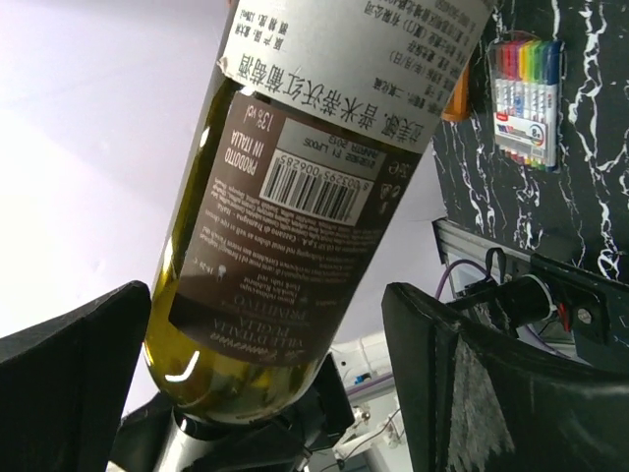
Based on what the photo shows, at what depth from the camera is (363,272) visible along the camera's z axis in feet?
0.46

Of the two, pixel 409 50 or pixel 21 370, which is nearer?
pixel 21 370

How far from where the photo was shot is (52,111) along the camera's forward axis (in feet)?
2.35

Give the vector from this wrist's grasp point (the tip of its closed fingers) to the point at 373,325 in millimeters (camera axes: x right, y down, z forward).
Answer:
(142, 173, 769)

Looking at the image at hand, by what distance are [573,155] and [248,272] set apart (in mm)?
475

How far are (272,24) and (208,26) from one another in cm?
72.4

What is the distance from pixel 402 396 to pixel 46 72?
0.82m

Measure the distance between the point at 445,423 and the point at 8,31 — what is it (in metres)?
0.88

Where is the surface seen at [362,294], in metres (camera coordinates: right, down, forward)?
(0.098, 0.122, 0.892)

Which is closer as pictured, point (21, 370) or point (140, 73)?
point (21, 370)

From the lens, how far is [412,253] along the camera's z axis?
89.9cm

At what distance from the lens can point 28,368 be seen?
0.243 feet

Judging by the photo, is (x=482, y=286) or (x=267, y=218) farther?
(x=482, y=286)

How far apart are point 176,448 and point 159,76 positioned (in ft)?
2.33

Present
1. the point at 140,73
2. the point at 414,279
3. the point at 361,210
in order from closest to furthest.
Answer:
the point at 361,210, the point at 140,73, the point at 414,279

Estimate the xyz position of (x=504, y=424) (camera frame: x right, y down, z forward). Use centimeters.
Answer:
(3.1, 3.1, 7.1)

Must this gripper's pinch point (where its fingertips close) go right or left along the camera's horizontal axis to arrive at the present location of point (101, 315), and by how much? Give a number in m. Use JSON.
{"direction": "left", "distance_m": 0.038}

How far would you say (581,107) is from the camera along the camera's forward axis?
0.45m

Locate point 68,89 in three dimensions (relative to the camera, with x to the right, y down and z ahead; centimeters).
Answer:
(-42.7, -25.3, 71.3)

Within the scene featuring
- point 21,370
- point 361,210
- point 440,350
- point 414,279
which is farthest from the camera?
point 414,279

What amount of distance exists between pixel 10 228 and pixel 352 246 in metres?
0.84

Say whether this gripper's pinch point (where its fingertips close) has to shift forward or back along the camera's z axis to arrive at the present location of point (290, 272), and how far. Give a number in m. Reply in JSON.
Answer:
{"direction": "back", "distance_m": 0.025}

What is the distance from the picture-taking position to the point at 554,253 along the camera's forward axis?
560 millimetres

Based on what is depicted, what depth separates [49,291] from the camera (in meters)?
0.79

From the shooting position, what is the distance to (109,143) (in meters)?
0.74

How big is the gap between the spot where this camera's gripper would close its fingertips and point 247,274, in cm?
2.8

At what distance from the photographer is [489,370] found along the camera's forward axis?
7.7 centimetres
